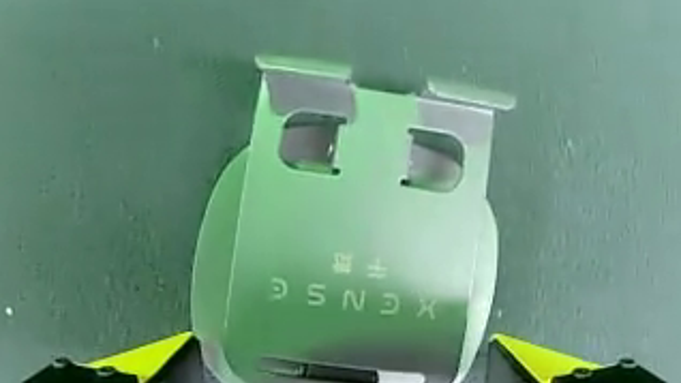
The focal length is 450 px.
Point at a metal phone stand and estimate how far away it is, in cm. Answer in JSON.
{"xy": [345, 255], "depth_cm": 10.4}
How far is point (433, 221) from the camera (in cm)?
10.5
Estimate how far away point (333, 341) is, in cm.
10.1
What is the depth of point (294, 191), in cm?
10.5
